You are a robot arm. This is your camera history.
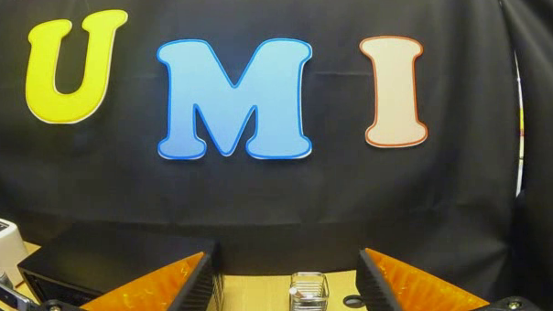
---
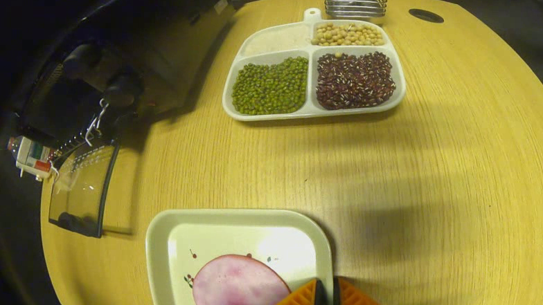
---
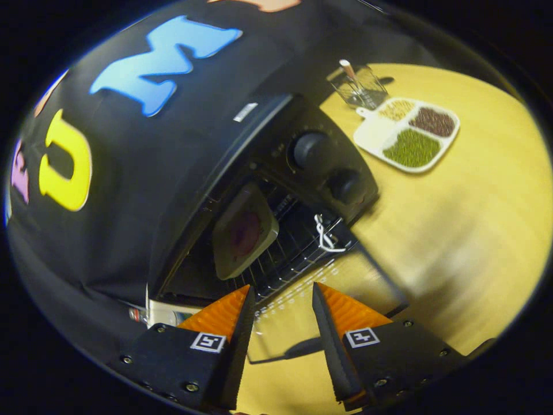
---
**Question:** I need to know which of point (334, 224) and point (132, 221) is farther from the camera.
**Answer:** point (132, 221)

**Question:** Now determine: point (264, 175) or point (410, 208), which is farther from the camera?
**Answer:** point (410, 208)

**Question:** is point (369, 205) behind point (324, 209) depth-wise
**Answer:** yep

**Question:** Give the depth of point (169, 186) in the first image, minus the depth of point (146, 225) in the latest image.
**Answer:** 166 mm

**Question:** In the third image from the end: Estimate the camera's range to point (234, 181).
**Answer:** 645 mm

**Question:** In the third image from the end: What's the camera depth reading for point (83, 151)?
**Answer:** 599 mm

